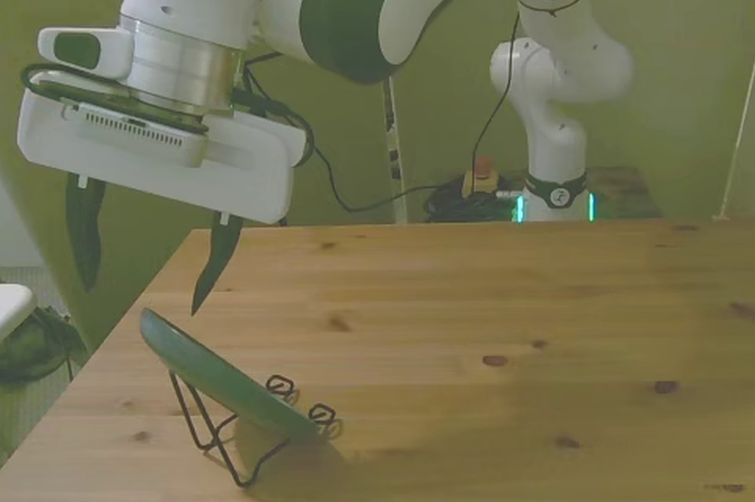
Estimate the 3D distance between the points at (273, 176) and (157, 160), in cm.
8.7
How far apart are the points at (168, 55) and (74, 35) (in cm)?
6.7
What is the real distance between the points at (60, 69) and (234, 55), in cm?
11.9
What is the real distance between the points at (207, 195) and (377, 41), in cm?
17.9
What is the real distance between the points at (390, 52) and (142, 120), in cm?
19.4
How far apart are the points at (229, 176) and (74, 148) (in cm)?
11.3
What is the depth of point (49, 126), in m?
0.453
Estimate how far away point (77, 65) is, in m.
0.427
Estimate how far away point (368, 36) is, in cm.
44.9
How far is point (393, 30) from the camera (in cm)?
45.8
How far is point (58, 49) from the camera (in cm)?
42.4
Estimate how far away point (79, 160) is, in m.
0.463
